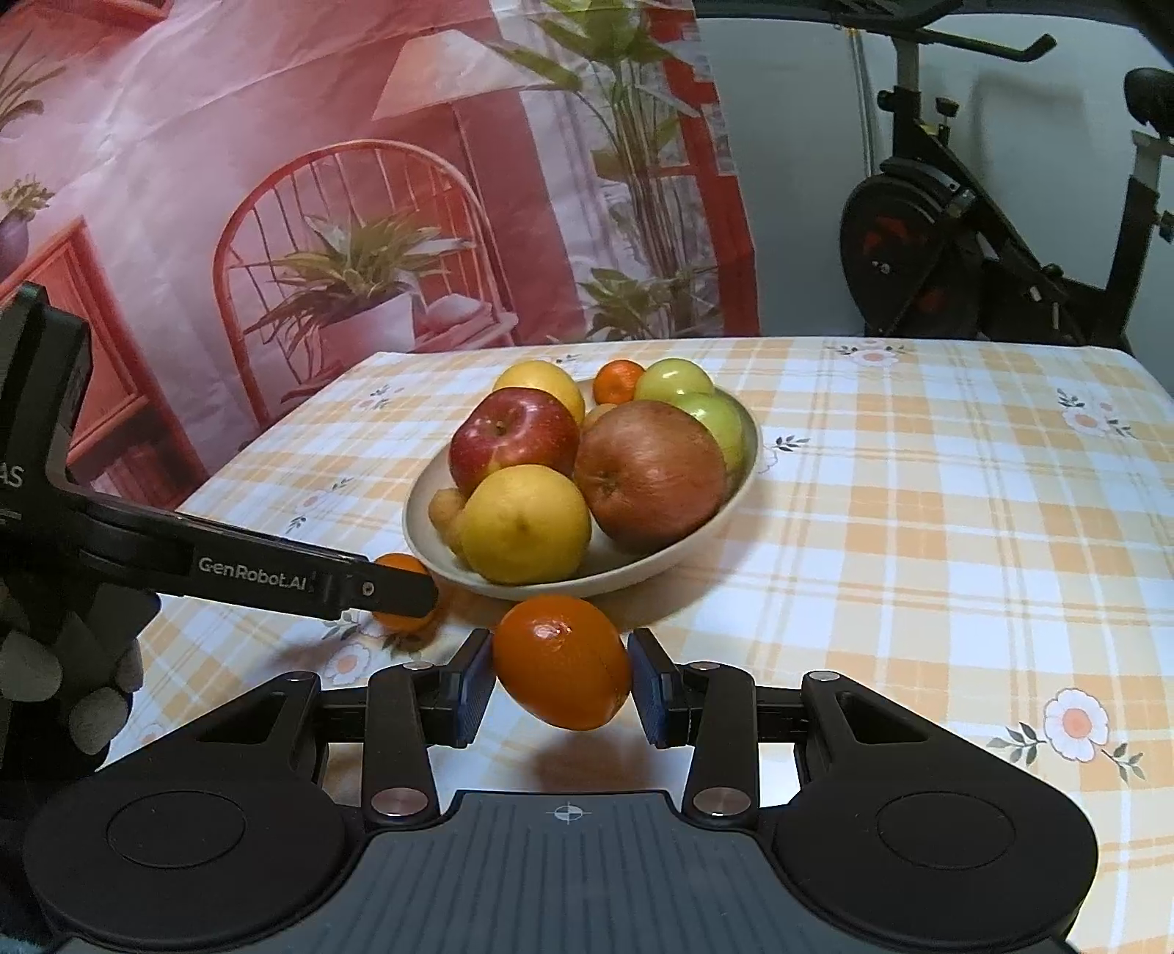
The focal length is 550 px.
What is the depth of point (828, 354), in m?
0.37
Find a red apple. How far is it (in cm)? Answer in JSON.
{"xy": [519, 425], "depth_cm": 26.5}
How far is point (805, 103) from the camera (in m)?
1.04
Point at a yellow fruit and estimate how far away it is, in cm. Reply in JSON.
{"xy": [523, 521], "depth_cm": 21.2}
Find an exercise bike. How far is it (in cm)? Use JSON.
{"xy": [935, 263], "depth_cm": 89.9}
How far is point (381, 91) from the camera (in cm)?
56.1
